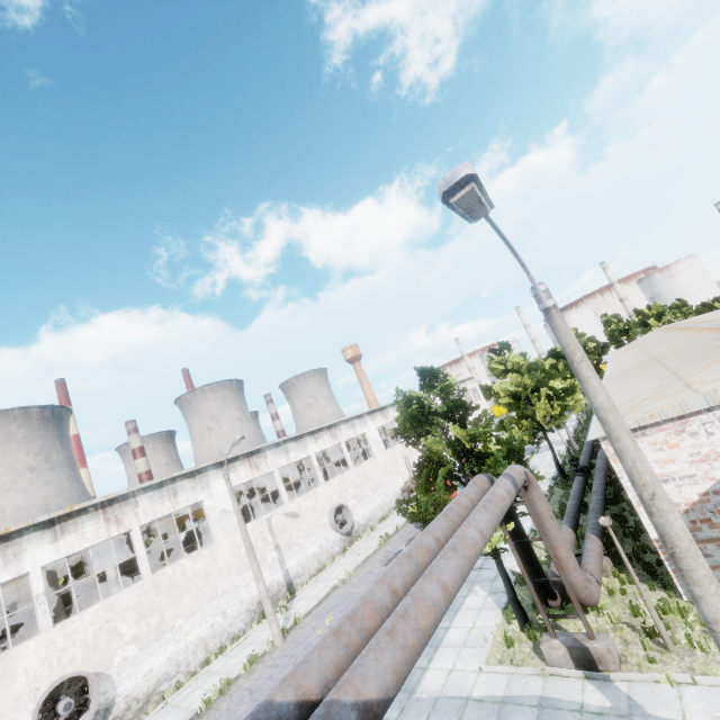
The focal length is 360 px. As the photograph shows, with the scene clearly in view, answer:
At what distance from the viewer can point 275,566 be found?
2402 cm

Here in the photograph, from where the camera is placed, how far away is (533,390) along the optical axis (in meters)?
24.9

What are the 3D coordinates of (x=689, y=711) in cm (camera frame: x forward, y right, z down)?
(755, 690, 737)

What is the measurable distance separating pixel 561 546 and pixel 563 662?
9.67 feet

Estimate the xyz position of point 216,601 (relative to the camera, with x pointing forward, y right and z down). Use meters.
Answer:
(20.62, -8.22, 13.83)

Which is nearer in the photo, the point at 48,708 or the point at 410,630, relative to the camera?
the point at 410,630

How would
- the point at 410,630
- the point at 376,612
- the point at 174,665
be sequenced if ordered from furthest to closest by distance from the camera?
the point at 174,665 → the point at 376,612 → the point at 410,630

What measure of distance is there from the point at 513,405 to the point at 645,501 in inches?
798

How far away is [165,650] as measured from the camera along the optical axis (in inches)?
711

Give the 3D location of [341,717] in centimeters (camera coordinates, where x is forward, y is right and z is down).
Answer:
(370, -19, 367)

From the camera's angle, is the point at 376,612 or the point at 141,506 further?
the point at 141,506

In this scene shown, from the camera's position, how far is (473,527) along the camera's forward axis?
23.7 feet

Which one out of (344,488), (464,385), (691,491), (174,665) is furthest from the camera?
(464,385)

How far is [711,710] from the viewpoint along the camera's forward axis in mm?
7398

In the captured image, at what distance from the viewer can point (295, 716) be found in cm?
425

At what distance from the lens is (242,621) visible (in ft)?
69.4

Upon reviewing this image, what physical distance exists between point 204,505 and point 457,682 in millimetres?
17209

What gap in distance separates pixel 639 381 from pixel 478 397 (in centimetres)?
5015

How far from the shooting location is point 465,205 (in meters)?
4.50

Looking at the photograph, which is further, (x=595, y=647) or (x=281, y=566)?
(x=281, y=566)

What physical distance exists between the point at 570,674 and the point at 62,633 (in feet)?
65.5

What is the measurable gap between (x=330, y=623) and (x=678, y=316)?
274 feet

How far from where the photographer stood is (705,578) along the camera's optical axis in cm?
492
